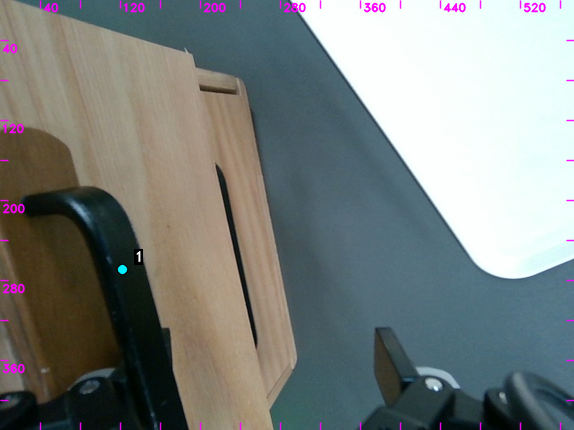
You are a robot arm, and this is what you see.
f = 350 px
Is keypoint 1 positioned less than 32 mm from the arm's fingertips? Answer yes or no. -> no
